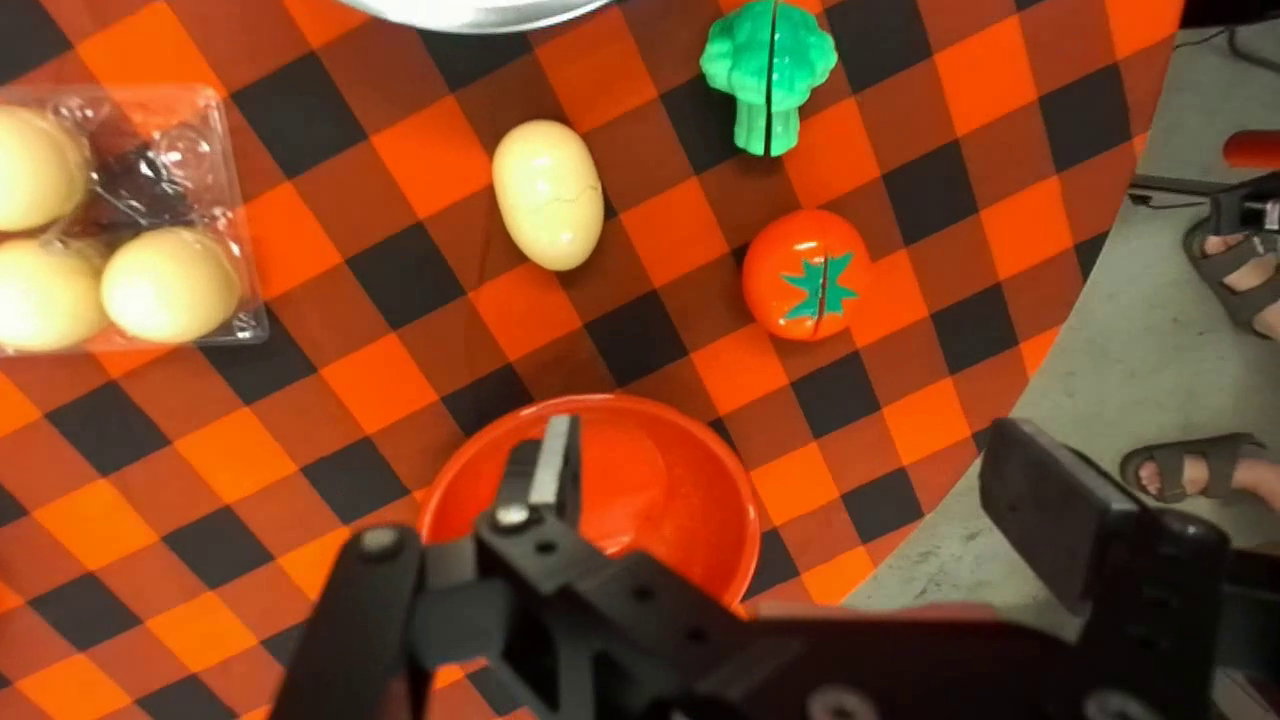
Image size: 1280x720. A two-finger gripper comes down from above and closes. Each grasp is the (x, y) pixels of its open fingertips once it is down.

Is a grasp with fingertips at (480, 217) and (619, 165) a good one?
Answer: Yes

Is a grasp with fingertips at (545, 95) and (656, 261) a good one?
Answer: No

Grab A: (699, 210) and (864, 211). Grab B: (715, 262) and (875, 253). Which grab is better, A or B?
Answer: B

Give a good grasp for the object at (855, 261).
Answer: [[741, 334], [851, 198]]

